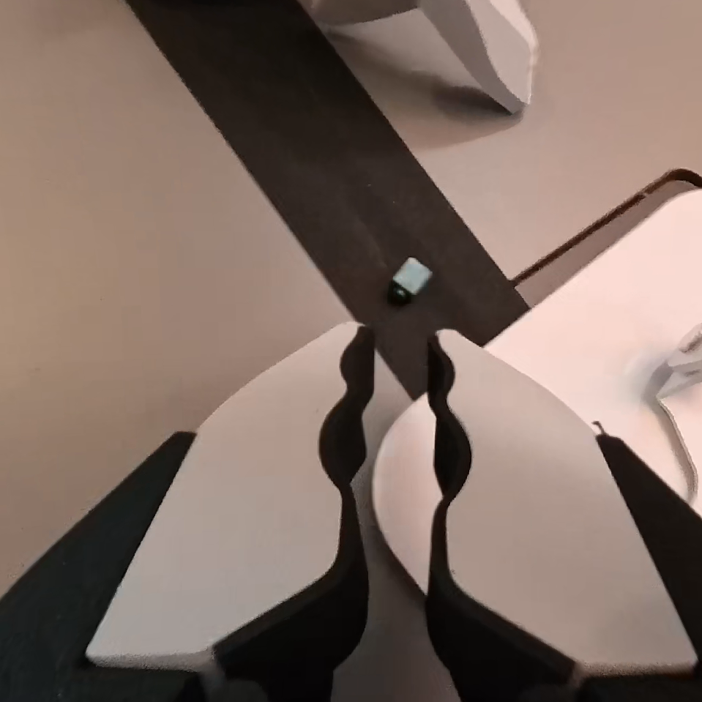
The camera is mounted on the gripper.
Question: Check whether the distance from the camera to the point at (267, 323) exceeds 7 centimeters. Return a boolean.
Answer: true

Question: For this image, is the camera closer to the point at (651, 481) or not, when compared with the point at (96, 285)? Return a boolean.
Answer: true

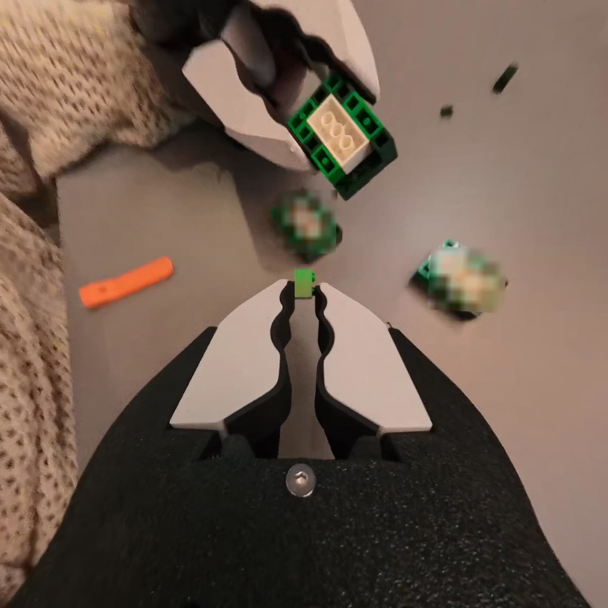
Question: Check whether the distance from the camera to the point at (427, 434) exceeds 3 centimeters. Return a boolean.
Answer: true

Question: For this image, is the camera closer to the point at (96, 174) or not, when compared with the point at (602, 181)? Return a boolean.
Answer: false

